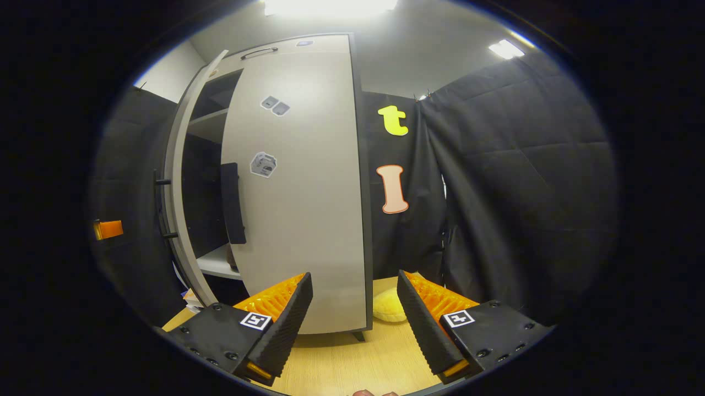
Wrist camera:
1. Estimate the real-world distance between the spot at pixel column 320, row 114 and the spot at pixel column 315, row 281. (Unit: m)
about 0.332 meters
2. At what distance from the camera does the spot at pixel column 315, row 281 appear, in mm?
about 285 millimeters
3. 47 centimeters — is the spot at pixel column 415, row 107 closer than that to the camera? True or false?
false
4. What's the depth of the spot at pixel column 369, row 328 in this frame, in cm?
about 33.9 centimeters
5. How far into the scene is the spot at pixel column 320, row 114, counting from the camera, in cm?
about 25.4 centimeters
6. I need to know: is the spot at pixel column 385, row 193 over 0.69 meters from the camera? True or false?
true
